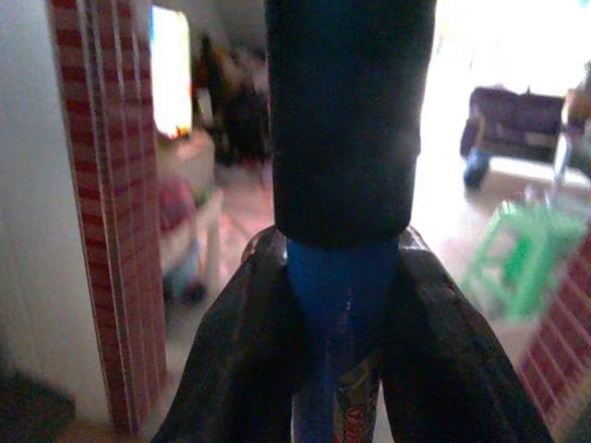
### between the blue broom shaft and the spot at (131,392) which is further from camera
The spot at (131,392)

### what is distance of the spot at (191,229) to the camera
Approx. 43.8 in

